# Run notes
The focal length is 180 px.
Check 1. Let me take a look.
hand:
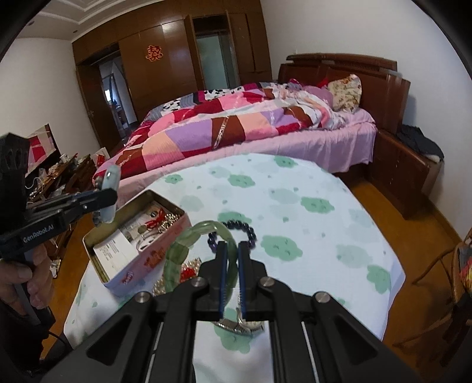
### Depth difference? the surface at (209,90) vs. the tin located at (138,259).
64.8 inches

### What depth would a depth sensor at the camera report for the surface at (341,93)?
42.8 inches

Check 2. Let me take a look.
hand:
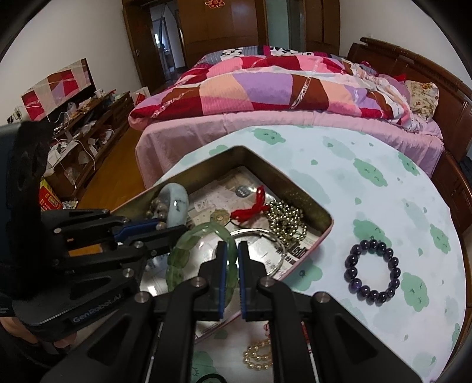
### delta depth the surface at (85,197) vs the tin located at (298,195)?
38.5 inches

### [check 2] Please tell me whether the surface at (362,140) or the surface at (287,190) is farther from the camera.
The surface at (362,140)

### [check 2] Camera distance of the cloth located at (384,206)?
7.5 inches

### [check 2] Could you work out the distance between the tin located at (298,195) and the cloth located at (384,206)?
5.9 inches

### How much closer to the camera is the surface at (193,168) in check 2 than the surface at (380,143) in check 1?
28.9 inches

